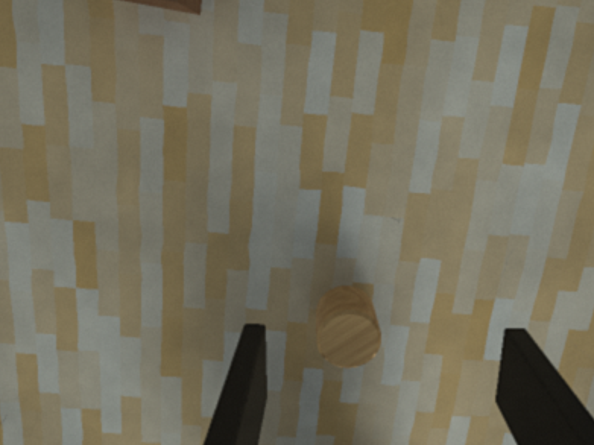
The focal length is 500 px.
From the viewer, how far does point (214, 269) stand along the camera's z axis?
0.697 feet

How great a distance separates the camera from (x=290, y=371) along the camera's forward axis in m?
0.225

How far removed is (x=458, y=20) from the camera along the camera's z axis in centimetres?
18.2

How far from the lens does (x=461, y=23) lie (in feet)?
0.597

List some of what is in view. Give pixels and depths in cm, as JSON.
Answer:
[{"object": "cylinder", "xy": [347, 327], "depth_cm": 19.0}]

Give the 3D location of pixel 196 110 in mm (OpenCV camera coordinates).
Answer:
(-38, -43, 194)

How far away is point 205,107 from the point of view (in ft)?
0.635

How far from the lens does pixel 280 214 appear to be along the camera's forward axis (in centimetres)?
20.5

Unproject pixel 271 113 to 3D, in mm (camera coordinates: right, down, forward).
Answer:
(-10, -42, 193)

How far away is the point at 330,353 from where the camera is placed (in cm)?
19.3

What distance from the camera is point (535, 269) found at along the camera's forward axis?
0.684 ft

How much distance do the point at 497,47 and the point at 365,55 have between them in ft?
0.165

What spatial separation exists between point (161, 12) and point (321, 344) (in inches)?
5.40
